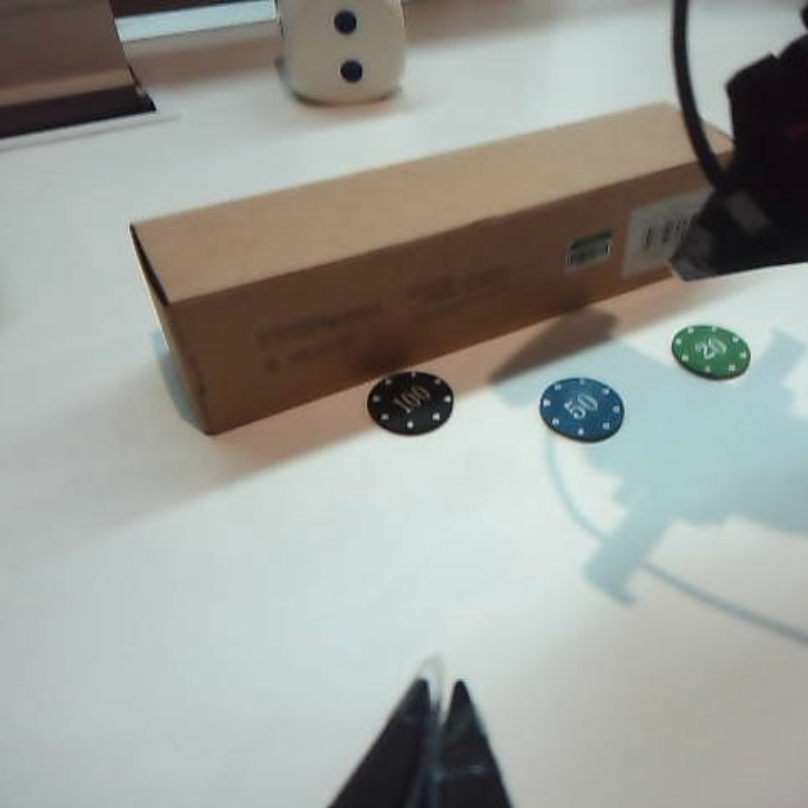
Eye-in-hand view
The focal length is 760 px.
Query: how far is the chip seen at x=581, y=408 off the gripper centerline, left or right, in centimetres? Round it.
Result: right: 4
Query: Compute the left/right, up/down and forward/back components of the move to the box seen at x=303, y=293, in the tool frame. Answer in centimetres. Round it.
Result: left: 8, down: 3, forward: 22
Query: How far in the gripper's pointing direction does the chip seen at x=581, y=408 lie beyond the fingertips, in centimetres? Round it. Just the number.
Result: 24
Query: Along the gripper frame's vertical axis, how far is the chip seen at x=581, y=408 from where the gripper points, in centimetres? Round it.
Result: down: 9
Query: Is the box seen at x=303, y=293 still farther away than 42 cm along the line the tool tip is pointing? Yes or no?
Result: No
